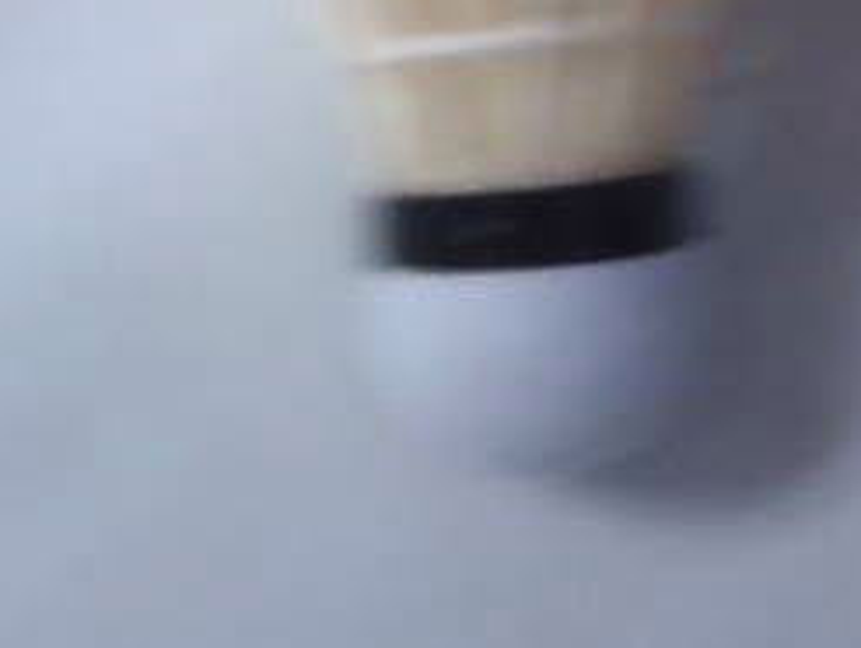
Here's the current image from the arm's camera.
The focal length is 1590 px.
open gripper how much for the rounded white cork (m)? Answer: 0.025
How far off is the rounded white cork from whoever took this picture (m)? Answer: 0.122
